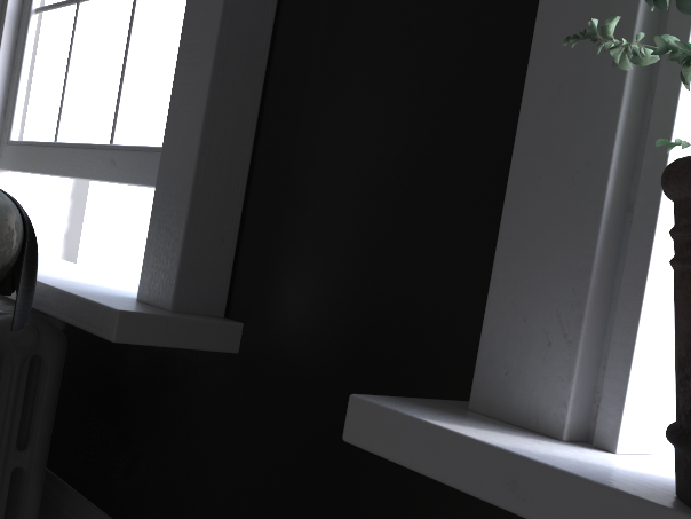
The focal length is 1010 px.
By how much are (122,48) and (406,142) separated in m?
1.30

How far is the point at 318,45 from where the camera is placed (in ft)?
6.95

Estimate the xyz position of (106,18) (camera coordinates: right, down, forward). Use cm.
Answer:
(-70, -70, 297)

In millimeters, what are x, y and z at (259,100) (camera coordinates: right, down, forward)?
(-192, -354, 2261)

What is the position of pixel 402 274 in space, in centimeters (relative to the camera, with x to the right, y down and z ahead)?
(10, 3, 181)

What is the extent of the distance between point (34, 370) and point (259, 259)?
81 centimetres

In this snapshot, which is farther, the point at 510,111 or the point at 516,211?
the point at 510,111

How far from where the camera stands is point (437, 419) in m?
1.30

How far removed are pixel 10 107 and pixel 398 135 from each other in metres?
2.05

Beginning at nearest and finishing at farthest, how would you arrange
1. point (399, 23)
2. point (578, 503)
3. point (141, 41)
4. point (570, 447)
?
point (578, 503), point (570, 447), point (399, 23), point (141, 41)

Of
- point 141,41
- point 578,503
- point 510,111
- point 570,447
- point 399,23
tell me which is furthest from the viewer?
point 141,41

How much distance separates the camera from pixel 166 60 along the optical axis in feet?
8.59

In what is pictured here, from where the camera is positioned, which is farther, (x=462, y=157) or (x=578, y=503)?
(x=462, y=157)

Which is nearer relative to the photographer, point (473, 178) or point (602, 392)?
point (602, 392)

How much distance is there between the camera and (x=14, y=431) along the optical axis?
2538 millimetres

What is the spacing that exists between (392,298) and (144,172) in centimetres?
100

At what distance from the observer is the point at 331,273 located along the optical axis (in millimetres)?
1979

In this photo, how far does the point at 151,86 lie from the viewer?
8.76 ft

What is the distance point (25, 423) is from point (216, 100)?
104 cm

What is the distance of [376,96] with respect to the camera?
1.94 m

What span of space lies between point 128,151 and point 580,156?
1.60 meters

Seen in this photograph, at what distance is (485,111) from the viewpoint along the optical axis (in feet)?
5.56

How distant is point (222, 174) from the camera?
7.30ft
